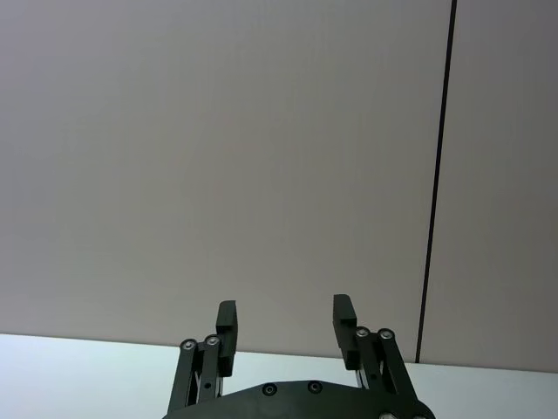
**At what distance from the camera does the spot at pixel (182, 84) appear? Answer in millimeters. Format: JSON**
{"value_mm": 336}

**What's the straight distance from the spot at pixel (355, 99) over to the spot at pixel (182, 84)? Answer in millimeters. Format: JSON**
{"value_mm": 167}

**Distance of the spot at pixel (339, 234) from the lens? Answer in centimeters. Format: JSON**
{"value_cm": 36.7}

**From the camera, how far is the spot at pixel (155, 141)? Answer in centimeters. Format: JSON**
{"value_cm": 36.3}

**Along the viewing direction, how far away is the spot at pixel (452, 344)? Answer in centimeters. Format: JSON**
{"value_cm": 39.5}

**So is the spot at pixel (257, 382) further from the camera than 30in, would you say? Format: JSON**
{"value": false}

